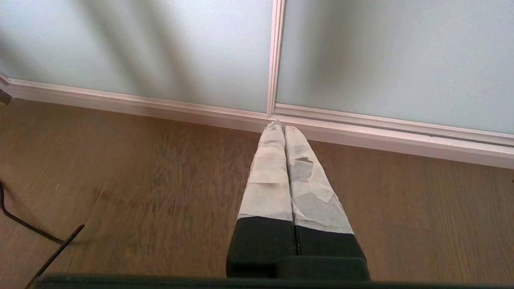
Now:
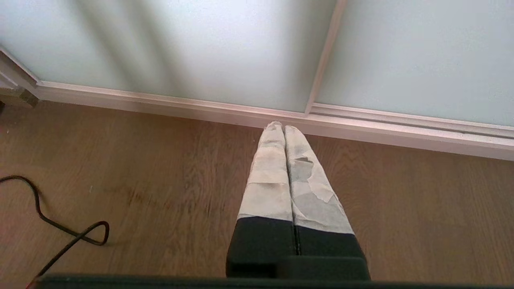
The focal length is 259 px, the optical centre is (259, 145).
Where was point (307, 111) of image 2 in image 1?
[269, 112]
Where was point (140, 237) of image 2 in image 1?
[103, 235]
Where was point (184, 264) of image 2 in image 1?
[144, 263]
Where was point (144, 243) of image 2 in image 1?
[106, 242]
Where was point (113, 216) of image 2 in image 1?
[78, 214]
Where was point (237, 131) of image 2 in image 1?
[207, 131]
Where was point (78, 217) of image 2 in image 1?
[42, 214]
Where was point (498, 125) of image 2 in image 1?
[463, 128]
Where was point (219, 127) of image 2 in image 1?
[189, 127]
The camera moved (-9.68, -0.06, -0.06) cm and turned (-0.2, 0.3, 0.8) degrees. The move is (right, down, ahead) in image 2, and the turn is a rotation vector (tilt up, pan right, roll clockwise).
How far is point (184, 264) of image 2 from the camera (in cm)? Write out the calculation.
Same point in image 1: (144, 263)
Lens distortion: small
Without the rotation = (144, 263) rotated by (0.2, -0.3, -0.8) degrees = (144, 264)
Disparity in x = 144 - 184 = -40 px
Pixels from centre = 144 - 259 = -115 px
Depth = (focal length * move right - pixels from centre * move ahead) / disparity = (259 * (-9.68) - (-115) * (-0.06)) / (-40) = (-2507.12 - 6.9) / (-40) = -2514.02 / (-40) = 62.9 cm
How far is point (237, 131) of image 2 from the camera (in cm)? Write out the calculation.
Same point in image 1: (207, 131)
Lens distortion: small
Without the rotation = (207, 131) rotated by (0.2, -0.3, -0.8) degrees = (205, 131)
Disparity in x = 205 - 237 = -32 px
Pixels from centre = 205 - 259 = -54 px
Depth = (focal length * move right - pixels from centre * move ahead) / disparity = (259 * (-9.68) - (-54) * (-0.06)) / (-32) = (-2507.12 - 3.24) / (-32) = -2510.36 / (-32) = 78.4 cm
